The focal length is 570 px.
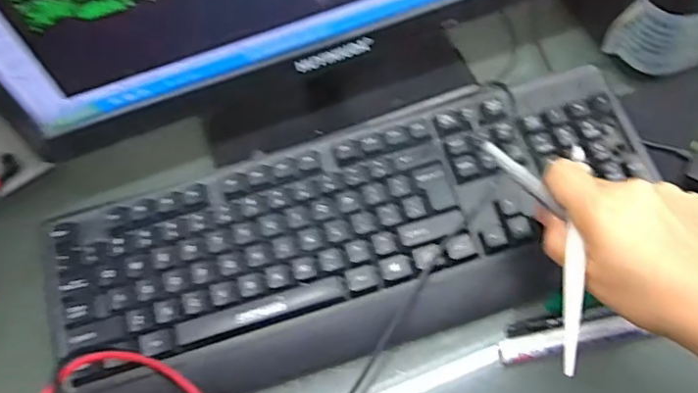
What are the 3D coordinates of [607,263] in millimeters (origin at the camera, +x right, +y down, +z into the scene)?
(136, 35, 287)

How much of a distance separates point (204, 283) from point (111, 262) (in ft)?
0.224

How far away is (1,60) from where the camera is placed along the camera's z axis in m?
0.371

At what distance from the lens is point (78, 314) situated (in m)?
0.392

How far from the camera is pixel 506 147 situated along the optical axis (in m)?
0.412

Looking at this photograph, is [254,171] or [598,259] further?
[254,171]

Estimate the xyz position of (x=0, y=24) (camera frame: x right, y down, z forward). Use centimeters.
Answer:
(-19.9, -9.7, 35.7)

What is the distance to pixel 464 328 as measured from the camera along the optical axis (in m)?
0.387

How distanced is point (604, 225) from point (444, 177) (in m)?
0.137

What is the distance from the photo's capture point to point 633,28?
0.442 meters

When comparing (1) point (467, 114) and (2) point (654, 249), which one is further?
(1) point (467, 114)

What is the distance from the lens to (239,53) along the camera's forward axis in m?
0.413

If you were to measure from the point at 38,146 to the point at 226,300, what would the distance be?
0.586ft

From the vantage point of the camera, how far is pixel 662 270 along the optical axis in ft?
0.887

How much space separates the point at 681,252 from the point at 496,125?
17.8 centimetres

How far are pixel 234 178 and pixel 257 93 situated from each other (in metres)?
0.084

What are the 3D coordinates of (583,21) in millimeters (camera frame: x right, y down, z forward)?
(214, -158, 516)

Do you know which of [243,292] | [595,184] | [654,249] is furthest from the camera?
[243,292]

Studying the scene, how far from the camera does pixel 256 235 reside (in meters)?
0.401

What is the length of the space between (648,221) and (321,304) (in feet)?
0.686

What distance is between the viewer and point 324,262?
0.389m

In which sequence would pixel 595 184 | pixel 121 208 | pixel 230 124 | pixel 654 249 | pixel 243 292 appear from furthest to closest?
1. pixel 230 124
2. pixel 121 208
3. pixel 243 292
4. pixel 595 184
5. pixel 654 249

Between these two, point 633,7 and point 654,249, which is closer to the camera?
point 654,249
